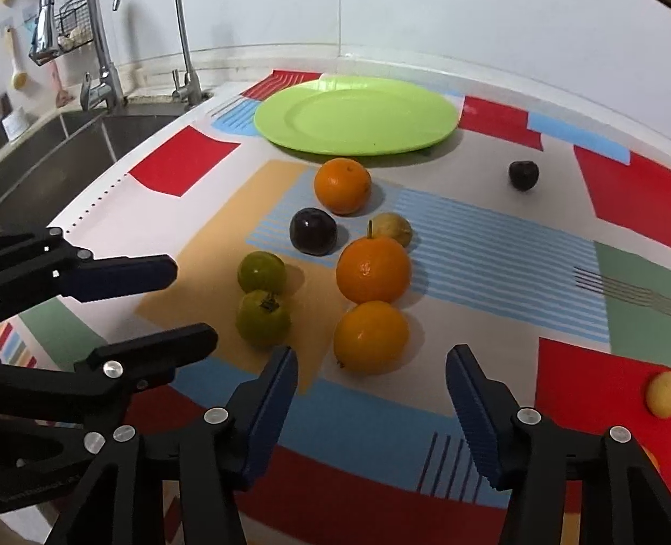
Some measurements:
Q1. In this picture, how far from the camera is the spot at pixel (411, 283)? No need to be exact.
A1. The spot at pixel (411, 283) sits about 20 centimeters away.

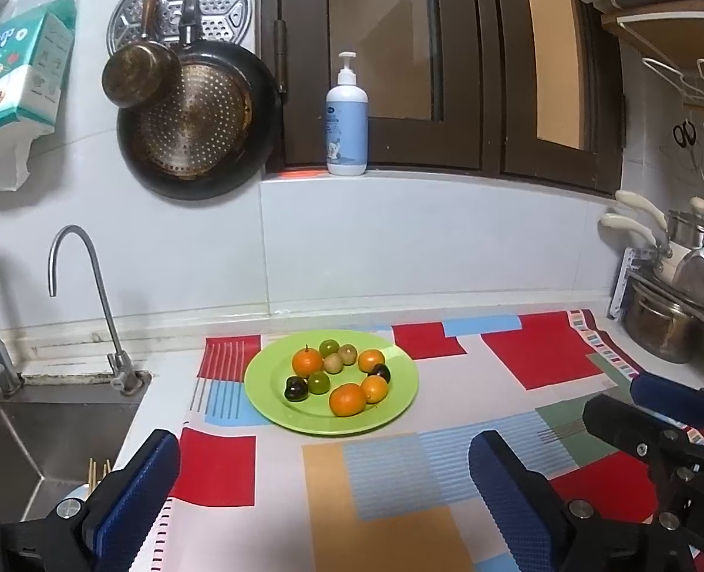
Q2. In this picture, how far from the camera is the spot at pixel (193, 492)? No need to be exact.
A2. The spot at pixel (193, 492) sits about 27 centimeters away.

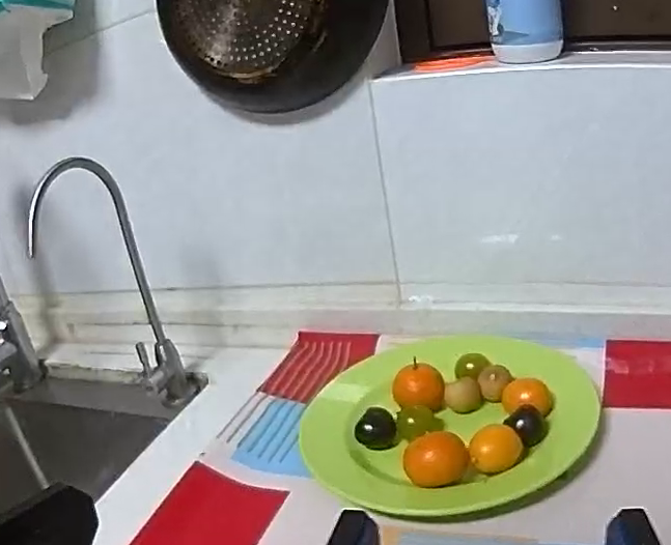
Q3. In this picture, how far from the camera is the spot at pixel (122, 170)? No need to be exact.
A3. The spot at pixel (122, 170) sits about 68 centimeters away.

